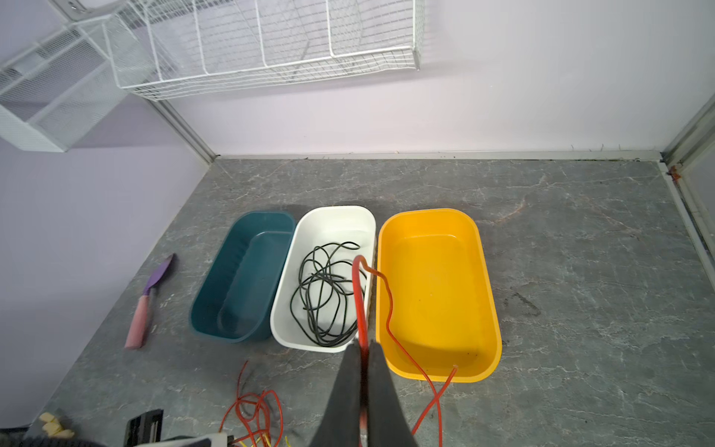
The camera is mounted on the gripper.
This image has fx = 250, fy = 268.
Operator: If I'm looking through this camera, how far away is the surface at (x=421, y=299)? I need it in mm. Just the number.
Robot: 428
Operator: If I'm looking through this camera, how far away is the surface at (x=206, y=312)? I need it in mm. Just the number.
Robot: 484
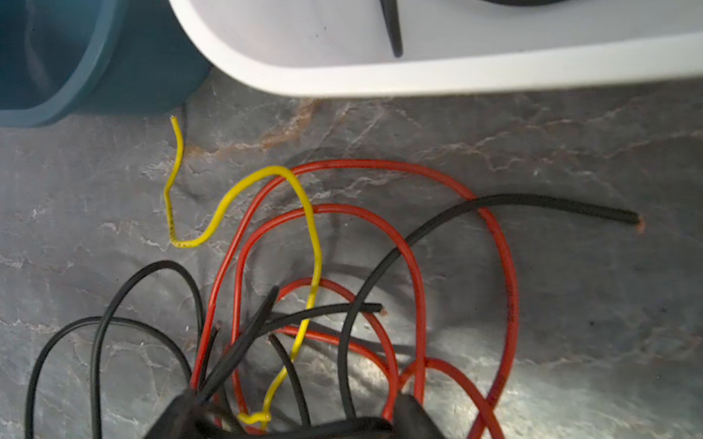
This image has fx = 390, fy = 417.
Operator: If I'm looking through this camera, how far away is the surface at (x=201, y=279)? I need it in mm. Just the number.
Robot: 182
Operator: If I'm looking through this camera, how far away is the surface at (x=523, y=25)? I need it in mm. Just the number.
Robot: 128
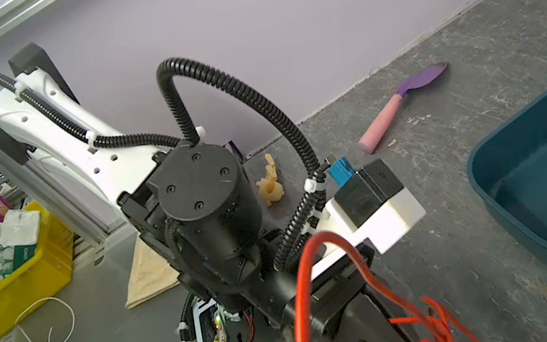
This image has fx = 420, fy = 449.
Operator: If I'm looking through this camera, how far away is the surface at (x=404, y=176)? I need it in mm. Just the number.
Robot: 576
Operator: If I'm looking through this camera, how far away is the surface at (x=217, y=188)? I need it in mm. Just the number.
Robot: 282
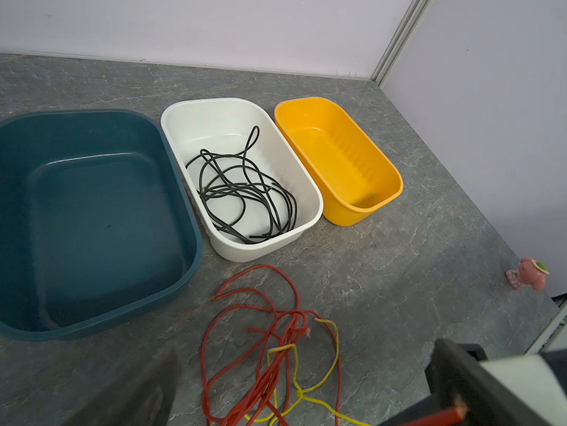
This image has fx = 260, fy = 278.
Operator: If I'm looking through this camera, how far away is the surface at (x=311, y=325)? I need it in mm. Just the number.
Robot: 333
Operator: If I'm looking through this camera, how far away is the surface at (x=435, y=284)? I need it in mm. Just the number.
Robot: 427
